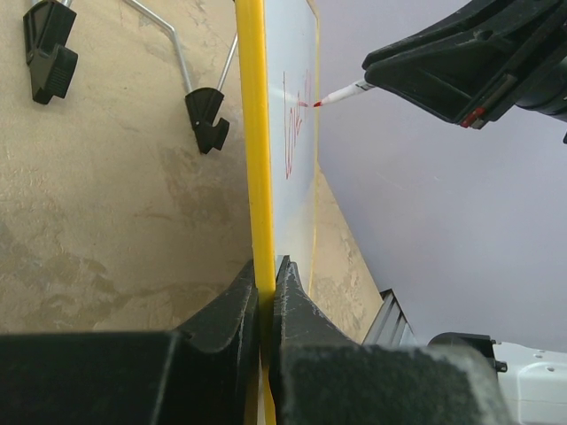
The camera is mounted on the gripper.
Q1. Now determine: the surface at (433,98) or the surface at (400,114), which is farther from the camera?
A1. the surface at (400,114)

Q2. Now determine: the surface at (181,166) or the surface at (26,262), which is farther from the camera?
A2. the surface at (181,166)

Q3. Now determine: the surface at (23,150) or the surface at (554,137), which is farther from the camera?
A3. the surface at (554,137)

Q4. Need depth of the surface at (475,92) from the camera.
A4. approx. 251 millimeters

